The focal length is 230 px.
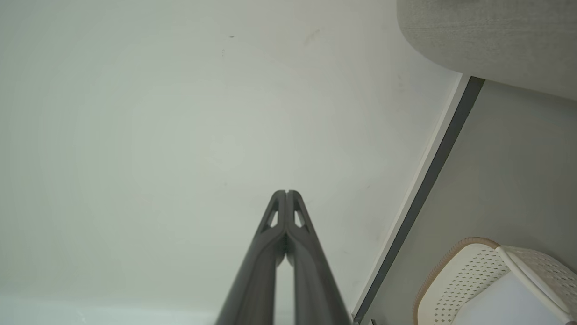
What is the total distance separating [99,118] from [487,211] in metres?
0.929

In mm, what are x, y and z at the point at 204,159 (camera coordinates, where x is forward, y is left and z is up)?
(605, 224, 7)

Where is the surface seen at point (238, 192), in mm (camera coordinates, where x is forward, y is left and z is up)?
(656, 146, -86)

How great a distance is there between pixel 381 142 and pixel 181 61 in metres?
0.510

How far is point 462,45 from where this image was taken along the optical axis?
253 millimetres

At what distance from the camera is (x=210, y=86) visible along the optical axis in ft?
1.728

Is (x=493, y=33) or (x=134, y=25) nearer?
(x=493, y=33)

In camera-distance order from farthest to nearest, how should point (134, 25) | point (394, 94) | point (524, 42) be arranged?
point (394, 94)
point (134, 25)
point (524, 42)

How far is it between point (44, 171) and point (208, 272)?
0.570 m

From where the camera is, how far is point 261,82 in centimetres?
52.7

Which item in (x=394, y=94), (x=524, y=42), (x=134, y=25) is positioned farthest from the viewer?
(x=394, y=94)

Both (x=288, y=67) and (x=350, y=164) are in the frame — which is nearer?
(x=288, y=67)

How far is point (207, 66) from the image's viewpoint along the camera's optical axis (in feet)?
1.664

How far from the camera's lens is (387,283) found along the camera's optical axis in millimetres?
838

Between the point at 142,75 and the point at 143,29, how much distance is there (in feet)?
0.299

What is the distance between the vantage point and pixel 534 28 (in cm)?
16.5

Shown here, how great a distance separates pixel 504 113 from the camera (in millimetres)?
489

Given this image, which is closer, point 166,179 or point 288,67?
point 288,67

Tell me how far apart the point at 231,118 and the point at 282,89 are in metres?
0.141

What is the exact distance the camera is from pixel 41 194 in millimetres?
612

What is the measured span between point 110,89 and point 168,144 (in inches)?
6.49

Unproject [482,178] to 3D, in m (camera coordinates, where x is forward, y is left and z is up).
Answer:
(0.521, -0.456, -0.036)

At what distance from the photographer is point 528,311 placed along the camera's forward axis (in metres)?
0.335
